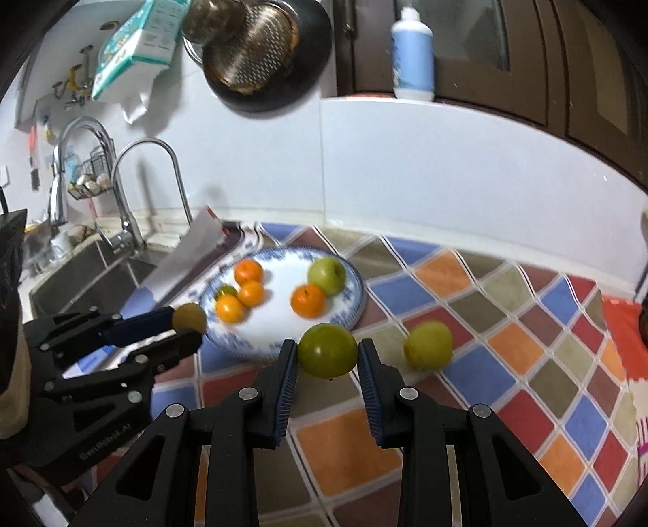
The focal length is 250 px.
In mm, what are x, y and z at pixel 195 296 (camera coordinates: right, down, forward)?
(-197, 27, 334)

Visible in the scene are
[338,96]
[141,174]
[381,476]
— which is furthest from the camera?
[141,174]

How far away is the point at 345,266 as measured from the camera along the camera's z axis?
357 mm

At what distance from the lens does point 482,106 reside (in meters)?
0.265

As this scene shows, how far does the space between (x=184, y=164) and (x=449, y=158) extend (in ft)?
1.648

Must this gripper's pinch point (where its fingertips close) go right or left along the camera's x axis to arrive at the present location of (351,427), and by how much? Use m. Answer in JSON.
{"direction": "right", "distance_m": 0.019}

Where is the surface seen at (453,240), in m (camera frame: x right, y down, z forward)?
(0.192, -0.059, 0.345)

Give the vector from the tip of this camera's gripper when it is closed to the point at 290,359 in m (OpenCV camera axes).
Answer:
(-0.017, -0.001, -0.024)

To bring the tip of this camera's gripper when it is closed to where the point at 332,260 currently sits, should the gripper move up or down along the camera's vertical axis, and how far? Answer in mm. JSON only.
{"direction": "up", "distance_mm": 60}

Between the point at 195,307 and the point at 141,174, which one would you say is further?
the point at 141,174

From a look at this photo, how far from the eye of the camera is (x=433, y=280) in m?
0.342

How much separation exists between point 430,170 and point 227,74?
33.7cm

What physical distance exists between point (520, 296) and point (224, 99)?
563 mm

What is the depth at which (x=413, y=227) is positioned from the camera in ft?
1.196

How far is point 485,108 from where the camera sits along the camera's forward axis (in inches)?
10.44

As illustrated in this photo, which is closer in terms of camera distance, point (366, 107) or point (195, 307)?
point (195, 307)

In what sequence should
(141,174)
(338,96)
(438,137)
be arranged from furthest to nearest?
(141,174), (338,96), (438,137)

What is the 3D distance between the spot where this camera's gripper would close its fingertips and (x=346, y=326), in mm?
136

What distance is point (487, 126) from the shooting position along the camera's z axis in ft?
0.778

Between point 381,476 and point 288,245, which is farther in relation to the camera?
point 288,245

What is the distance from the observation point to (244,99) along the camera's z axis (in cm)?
29.2

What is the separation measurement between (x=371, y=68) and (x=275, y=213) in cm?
31.0

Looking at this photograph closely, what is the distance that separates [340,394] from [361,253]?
8.86 inches

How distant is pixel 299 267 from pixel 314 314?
0.115 meters

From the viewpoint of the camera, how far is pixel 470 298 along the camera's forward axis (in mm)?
309

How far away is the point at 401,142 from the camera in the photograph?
0.298 metres

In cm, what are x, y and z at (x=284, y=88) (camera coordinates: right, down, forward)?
(-6.1, -26.7, 27.1)
